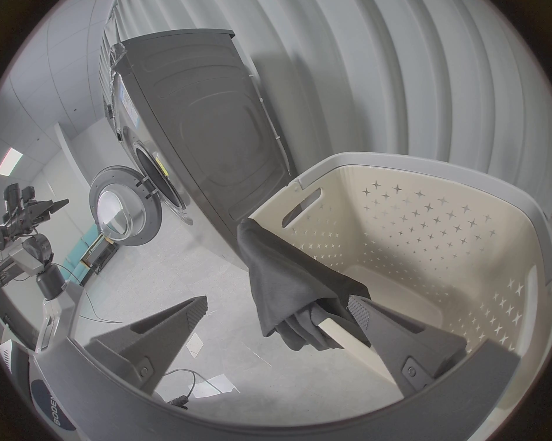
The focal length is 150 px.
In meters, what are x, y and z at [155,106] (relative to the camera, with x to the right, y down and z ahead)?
(-0.262, -0.251, 0.226)

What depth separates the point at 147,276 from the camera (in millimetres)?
874

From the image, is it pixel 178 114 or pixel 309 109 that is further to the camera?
pixel 309 109

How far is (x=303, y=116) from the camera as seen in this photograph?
1.988ft

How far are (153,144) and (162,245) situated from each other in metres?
1.21

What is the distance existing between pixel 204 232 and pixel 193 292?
33.6 centimetres

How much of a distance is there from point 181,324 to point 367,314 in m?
0.11

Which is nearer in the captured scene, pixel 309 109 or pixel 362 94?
pixel 362 94

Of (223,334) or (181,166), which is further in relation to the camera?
(223,334)

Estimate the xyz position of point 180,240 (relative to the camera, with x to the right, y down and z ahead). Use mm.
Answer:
(-754, 156, 1076)

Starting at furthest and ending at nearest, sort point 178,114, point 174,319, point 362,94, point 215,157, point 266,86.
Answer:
point 266,86 → point 362,94 → point 215,157 → point 178,114 → point 174,319

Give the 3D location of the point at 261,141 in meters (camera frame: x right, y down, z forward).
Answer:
(-0.049, -0.266, 0.477)

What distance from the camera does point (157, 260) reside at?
0.98 metres

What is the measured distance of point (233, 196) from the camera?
1.394ft

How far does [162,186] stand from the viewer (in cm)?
60.5

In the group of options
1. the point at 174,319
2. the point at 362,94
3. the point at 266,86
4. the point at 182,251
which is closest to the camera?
the point at 174,319

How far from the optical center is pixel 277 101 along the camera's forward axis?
55.8cm

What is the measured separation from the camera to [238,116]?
1.292 ft

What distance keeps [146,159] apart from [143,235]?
42.0cm

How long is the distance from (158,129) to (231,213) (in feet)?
0.94

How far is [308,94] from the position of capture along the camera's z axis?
523mm

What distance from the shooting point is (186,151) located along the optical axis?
304mm

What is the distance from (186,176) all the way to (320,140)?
610mm
